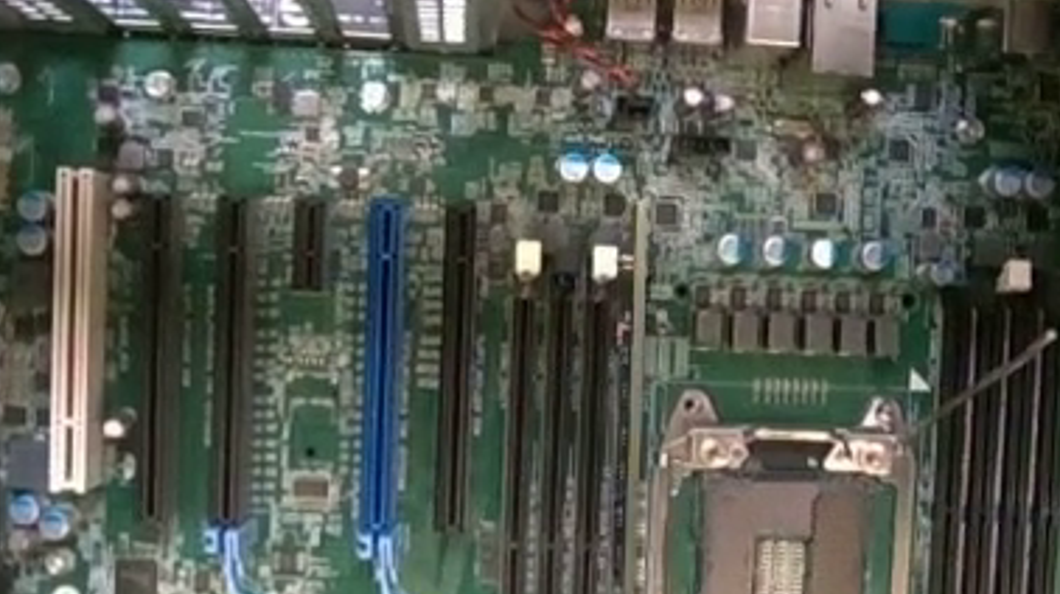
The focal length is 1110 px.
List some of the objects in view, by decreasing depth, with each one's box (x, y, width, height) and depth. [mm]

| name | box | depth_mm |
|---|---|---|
| black RAM slot | [435, 205, 45, 327] | 302 |
| black RAM slot | [292, 199, 36, 92] | 298 |
| black RAM slot | [210, 196, 51, 331] | 298 |
| black RAM slot | [135, 196, 50, 331] | 297 |
| white PCI slot | [48, 168, 64, 325] | 291 |

